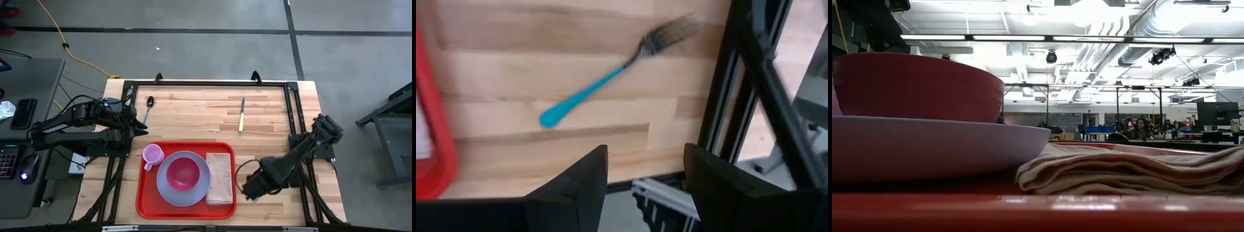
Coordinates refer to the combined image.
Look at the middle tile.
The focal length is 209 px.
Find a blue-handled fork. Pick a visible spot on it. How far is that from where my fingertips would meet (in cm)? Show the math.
Where the fingertips would meet: pixel (645, 151), depth ≈ 10.9 cm
Blue-handled fork: pixel (609, 78), depth ≈ 24.2 cm
Forward = object depth - fingertip depth = 24.2 - 10.9 = 13.3 cm
Right of the fingertips ≈ -3.0 cm
Down from the fingertips ≈ -6.2 cm
Straight-line distance = sqrt(forward^2 + right^2 + down^2) = sqrt(13.3^2 + (-3.0)^2 + (-6.2)^2) = 15.0 cm
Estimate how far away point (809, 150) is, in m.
0.195
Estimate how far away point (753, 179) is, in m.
0.065
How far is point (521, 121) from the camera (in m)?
0.232
